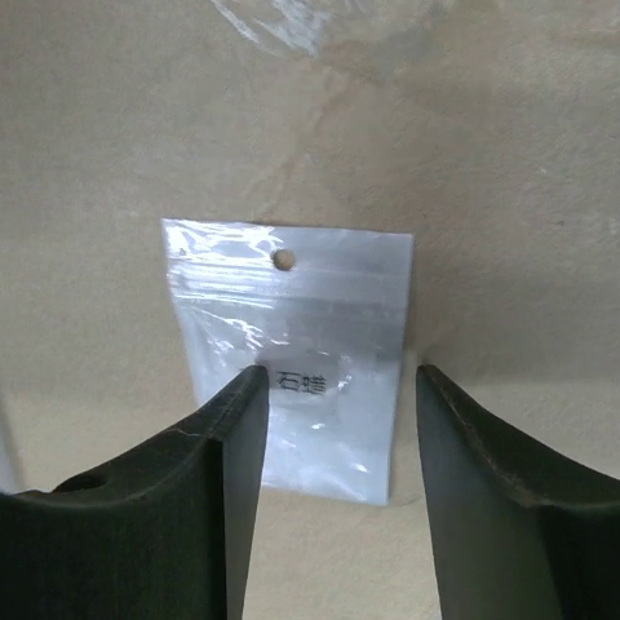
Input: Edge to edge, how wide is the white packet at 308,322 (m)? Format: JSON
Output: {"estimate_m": 0.059}
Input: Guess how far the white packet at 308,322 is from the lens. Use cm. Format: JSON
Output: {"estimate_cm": 14.5}
